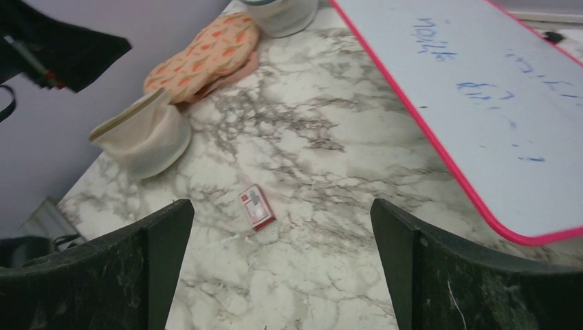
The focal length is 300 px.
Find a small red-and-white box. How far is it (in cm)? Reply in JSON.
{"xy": [251, 197], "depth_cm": 48.2}
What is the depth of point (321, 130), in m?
0.522
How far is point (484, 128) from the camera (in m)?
0.270
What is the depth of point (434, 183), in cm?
41.4
